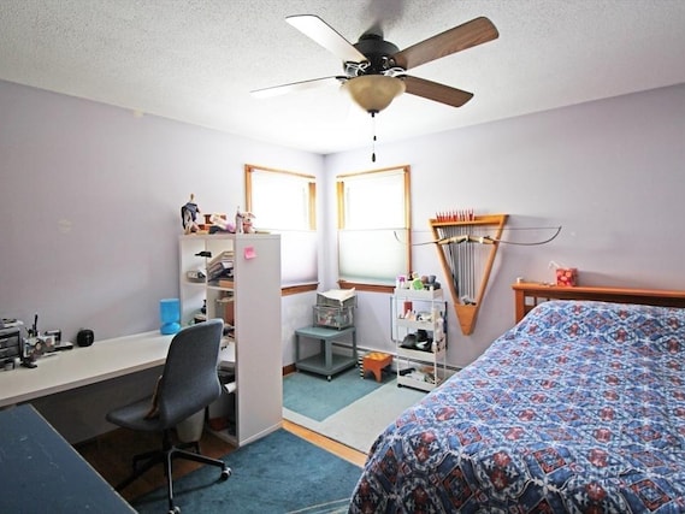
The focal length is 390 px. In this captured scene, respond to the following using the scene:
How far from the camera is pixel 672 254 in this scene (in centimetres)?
271

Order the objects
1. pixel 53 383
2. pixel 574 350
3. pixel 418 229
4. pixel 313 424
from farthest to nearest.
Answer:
pixel 418 229, pixel 313 424, pixel 574 350, pixel 53 383

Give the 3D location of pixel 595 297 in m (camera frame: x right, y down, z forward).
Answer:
(1.92, 0.31, 2.94)

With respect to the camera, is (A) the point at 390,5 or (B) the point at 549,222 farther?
(B) the point at 549,222

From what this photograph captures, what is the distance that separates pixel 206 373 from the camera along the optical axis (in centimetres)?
226

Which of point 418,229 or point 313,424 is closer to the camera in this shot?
point 313,424

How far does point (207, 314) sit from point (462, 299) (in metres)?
2.25

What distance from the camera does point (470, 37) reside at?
152 cm

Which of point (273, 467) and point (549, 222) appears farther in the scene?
point (549, 222)

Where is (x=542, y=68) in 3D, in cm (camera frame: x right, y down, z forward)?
(121, -114, 234)

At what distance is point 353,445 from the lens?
2653 mm

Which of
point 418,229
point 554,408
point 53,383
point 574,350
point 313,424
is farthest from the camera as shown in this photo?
point 418,229

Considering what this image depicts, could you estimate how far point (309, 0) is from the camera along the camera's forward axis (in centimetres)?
166

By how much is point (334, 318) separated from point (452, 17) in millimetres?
2981

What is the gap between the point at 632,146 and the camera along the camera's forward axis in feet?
9.28

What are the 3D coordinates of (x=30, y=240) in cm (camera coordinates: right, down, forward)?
(-200, -11, 250)

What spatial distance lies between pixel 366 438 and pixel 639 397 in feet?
5.50

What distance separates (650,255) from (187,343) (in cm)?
317

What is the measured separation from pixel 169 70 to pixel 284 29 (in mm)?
844

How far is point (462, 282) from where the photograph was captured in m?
3.63

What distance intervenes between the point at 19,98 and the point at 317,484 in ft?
9.81

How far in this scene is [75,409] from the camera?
2661 mm

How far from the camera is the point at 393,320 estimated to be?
4.03 m
